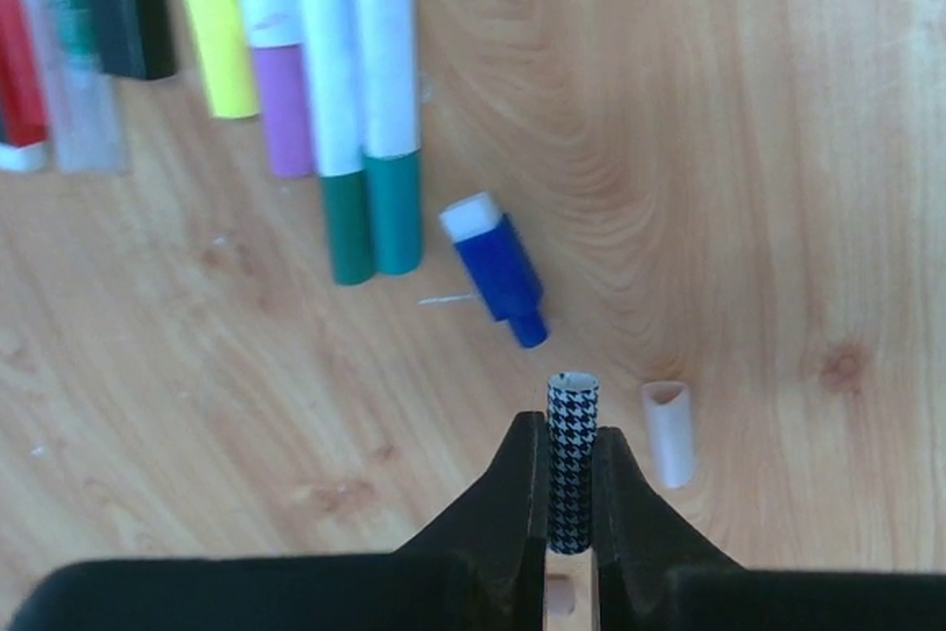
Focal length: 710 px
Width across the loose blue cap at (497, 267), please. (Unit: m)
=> Probably around 0.016 m.
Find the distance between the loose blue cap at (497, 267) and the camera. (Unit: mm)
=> I'd say 174 mm.
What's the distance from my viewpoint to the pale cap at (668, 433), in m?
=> Roughly 0.193 m from the viewpoint.
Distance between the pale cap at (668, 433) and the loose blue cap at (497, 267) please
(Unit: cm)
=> Estimated: 6.5 cm.
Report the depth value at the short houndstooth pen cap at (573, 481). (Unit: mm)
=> The depth is 121 mm.
